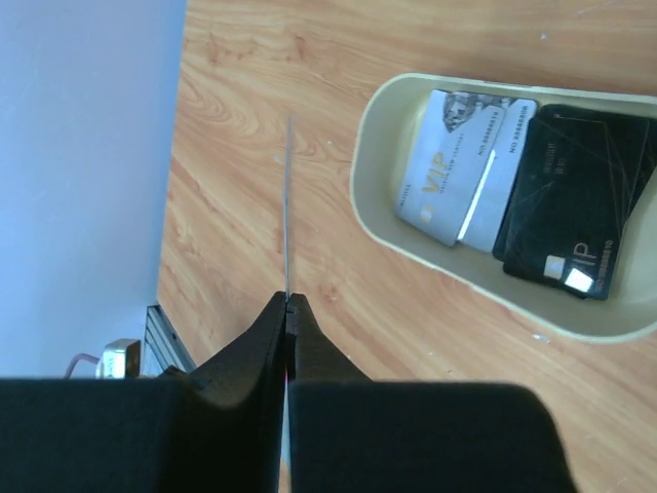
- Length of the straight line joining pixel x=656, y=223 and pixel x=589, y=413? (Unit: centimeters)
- 10.4 cm or so.
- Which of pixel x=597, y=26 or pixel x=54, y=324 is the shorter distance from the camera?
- Pixel x=597, y=26, it seems.
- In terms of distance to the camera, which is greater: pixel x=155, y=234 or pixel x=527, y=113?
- Looks like pixel x=155, y=234.
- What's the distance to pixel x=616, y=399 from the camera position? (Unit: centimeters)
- It's about 22.5 cm away.
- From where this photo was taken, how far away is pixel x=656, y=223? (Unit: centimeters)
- I'd say 19.9 cm.
